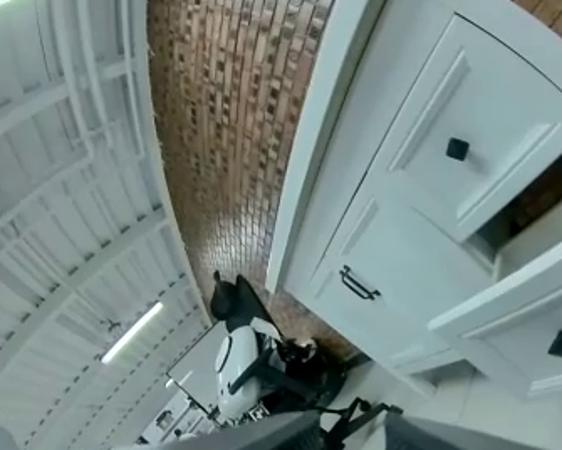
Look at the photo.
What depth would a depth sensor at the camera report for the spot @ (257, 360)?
About 0.88 m.

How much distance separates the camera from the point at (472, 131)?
About 0.29 m.

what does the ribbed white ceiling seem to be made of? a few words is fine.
corrugated metal

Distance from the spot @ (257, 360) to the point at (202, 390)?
About 2.67 m.

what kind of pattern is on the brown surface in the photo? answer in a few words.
rows of small rectangles

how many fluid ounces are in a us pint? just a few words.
16 fluid ounces

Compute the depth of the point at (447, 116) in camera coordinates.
About 0.30 m.

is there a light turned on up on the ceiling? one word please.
yes

